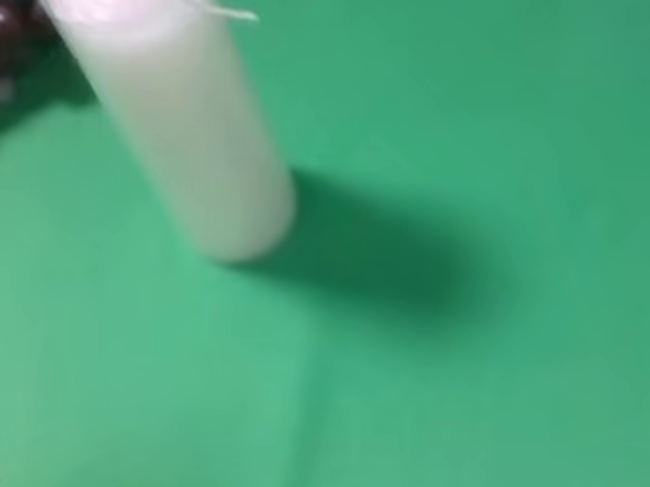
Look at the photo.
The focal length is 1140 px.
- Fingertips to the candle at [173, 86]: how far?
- roughly 24.8 cm
